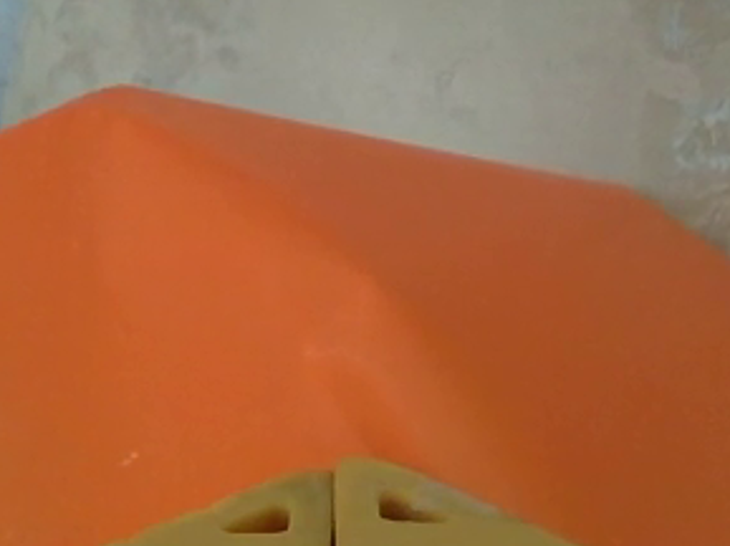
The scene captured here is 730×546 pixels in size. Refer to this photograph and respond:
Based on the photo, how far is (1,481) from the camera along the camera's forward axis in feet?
0.43

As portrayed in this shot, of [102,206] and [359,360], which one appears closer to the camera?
[359,360]

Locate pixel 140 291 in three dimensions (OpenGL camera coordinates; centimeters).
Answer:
(-3.1, -0.2, -13.9)

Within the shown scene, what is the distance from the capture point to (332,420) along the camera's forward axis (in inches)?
4.84

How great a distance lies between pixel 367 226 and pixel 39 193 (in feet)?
0.17

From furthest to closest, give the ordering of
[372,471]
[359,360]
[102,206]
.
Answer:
[102,206] → [359,360] → [372,471]

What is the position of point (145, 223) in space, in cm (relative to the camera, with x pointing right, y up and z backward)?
(-3.3, 0.7, -14.6)

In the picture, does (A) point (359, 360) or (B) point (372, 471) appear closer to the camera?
(B) point (372, 471)

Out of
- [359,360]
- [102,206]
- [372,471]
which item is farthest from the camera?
[102,206]

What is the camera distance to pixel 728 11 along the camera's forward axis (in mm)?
244

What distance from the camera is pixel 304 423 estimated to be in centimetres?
12.3

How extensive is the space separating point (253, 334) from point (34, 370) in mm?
31

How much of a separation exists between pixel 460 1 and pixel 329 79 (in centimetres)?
6.9

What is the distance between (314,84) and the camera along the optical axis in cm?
37.6

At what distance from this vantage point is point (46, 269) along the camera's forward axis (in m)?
0.14

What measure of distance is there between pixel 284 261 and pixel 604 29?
0.17 m

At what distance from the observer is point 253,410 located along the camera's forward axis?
12.6 cm

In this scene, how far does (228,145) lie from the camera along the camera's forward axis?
0.16 meters

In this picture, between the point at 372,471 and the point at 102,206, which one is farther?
the point at 102,206

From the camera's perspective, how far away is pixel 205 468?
0.407 feet

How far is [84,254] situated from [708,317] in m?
0.12

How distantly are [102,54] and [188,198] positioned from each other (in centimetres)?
41.1

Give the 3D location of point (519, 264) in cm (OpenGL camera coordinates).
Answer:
(2.7, 0.2, -18.0)
